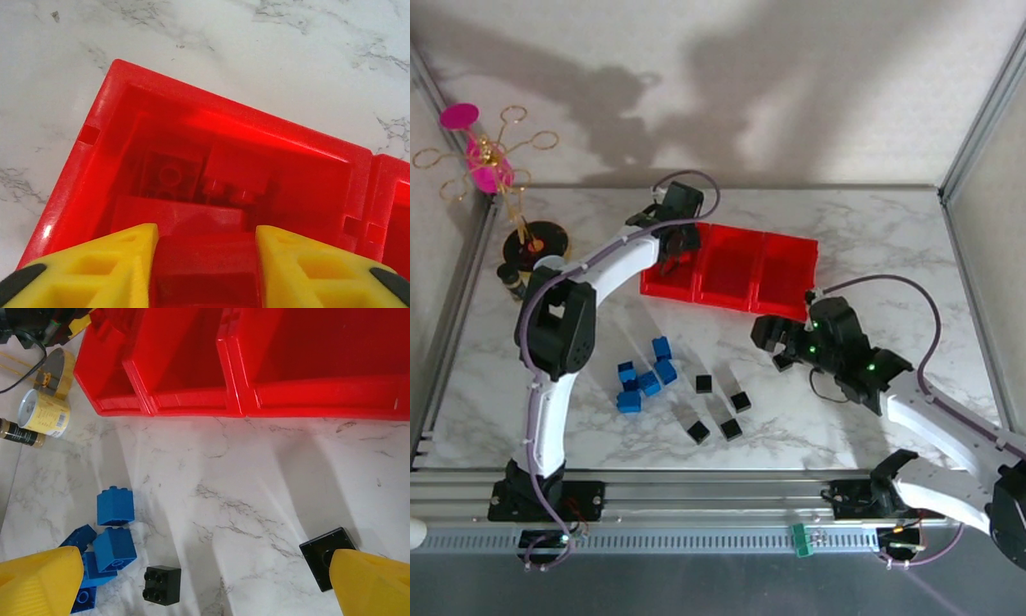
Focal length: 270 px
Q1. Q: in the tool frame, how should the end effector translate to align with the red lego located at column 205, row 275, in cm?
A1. 0.1 cm left; 0.6 cm down

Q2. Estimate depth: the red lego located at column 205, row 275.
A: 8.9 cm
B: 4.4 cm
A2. A

